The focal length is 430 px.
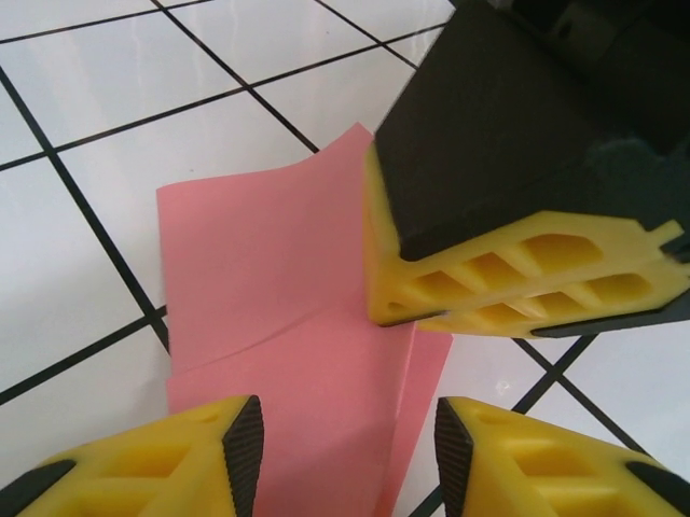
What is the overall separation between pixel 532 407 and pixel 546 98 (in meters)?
0.116

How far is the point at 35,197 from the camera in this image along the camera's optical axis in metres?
0.169

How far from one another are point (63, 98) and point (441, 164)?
215 mm

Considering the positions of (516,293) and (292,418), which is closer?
(516,293)

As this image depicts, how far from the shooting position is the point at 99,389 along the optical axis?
129mm

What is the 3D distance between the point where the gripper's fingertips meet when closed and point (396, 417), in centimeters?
4.1

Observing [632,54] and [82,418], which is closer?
[632,54]

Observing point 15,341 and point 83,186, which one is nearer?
point 15,341

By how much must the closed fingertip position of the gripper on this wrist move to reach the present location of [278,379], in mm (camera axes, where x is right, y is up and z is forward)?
(-21, -2, 37)

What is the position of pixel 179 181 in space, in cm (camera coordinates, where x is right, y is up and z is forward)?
(-7.0, 3.4, 18.3)

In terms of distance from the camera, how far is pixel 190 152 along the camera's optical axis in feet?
0.639

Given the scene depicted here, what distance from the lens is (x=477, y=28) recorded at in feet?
0.251

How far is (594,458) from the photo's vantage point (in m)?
0.064

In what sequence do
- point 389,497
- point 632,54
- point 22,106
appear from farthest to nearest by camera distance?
point 22,106, point 389,497, point 632,54

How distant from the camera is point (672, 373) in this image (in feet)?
0.508

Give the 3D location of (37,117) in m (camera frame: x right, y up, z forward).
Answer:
(-0.143, 0.067, 0.197)

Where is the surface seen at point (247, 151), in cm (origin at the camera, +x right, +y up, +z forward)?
(-4.5, 5.1, 19.9)

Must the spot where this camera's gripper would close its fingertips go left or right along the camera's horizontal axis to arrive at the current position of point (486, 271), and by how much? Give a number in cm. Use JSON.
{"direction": "right", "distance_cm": 2.5}

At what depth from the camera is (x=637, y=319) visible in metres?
0.081

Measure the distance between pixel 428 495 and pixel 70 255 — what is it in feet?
0.482

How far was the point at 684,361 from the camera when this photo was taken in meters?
0.158

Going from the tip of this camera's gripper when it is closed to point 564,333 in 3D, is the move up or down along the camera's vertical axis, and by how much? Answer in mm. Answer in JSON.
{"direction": "up", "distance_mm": 18}

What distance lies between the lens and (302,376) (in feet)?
0.429

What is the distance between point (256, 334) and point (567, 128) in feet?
0.375

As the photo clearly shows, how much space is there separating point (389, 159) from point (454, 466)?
0.060m

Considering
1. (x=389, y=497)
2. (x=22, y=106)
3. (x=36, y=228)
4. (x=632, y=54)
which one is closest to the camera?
(x=632, y=54)

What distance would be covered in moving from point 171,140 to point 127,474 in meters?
0.165
